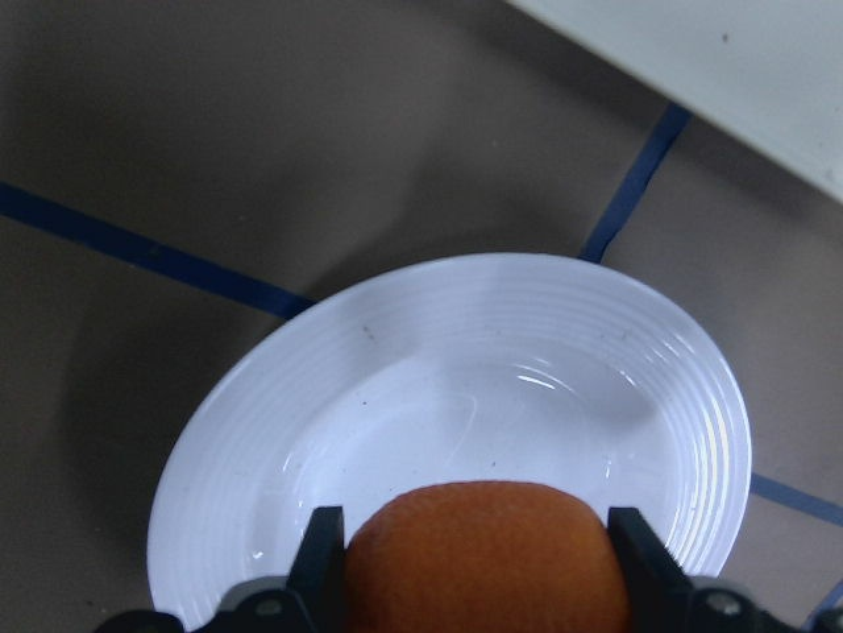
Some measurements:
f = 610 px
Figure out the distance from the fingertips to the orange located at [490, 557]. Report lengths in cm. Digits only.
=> 1.8
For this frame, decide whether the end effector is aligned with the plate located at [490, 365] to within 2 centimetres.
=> No.
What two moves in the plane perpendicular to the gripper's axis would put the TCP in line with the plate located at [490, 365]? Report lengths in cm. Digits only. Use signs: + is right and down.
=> (1.0, -3.5)
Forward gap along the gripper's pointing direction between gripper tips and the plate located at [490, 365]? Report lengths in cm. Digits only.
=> 5.5
